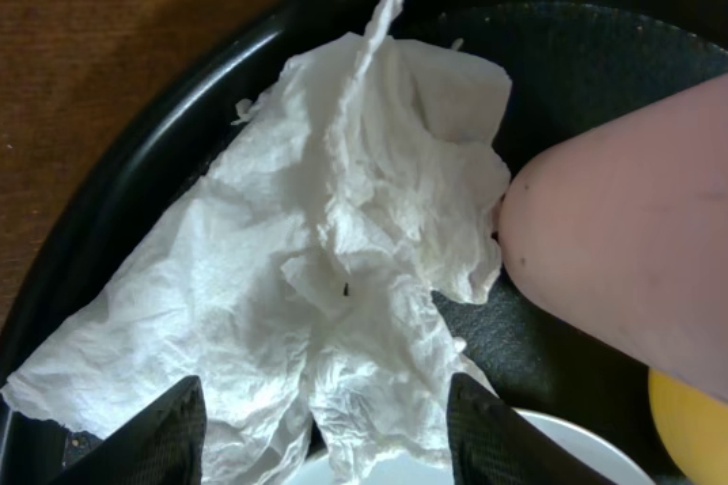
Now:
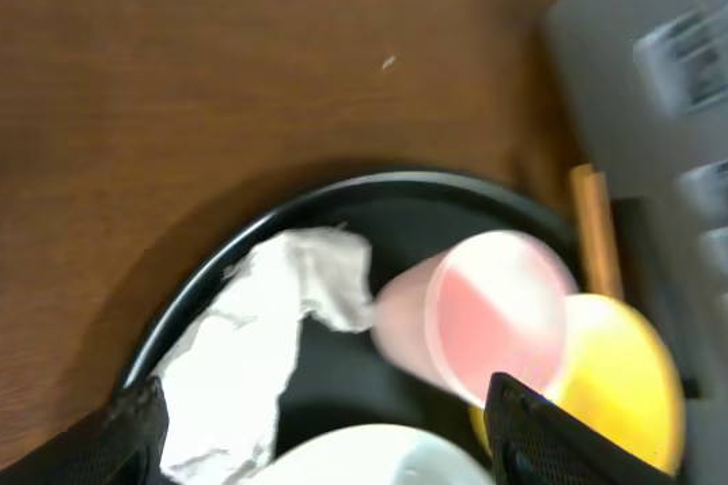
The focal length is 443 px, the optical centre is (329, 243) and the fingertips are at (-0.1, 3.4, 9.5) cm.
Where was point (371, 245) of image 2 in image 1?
[511, 80]
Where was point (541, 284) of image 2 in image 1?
out of view
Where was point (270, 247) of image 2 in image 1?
[326, 59]
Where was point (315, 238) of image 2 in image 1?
[418, 44]
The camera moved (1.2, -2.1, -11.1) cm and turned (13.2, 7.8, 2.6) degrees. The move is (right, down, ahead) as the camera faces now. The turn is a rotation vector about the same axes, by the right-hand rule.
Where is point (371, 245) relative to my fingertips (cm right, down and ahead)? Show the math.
Match in image 1: (511, 80)
Lens distortion: small
With the camera's turn undone = (511, 80) rotated by (-13.2, -7.8, -2.6) degrees = (431, 187)
Disparity in x = 431 - 371 = 60 px
Pixels from centre = 431 - 329 = 102 px
Depth = (focal length × move right - pixels from centre × move ahead) / disparity = (443 × 1.2 - 102 × (-11.1)) / 60 = (531.6 - (-1132.2)) / 60 = 1663.8 / 60 = 27.7 cm
Right of the camera = (x - centre x) × depth / focal length = (371 - 329) × 27.7 / 443 = 2.6 cm
Down from the camera = (y - centre y) × depth / focal length = (245 - 243) × 27.7 / 443 = 0.1 cm
Offset = (right, down, depth) - fingertips = (2.6, 0.1, 27.7) - (-0.1, 3.4, 9.5) = (2.7, -3.3, 18.2) cm
Between the fingers? no
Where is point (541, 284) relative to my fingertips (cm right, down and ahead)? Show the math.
Match in image 1: out of view, so can't triangulate
Depth ≈ 20.8 cm
Right of the camera = (x - centre x) × depth / focal length = (541 - 329) × 20.8 / 443 = 10.0 cm
Down from the camera = (y - centre y) × depth / focal length = (284 - 243) × 20.8 / 443 = 1.9 cm
Offset = (right, down, depth) - fingertips = (10.0, 1.9, 20.8) - (-0.1, 3.4, 9.5) = (10.1, -1.5, 11.3) cm
Between the fingers? no
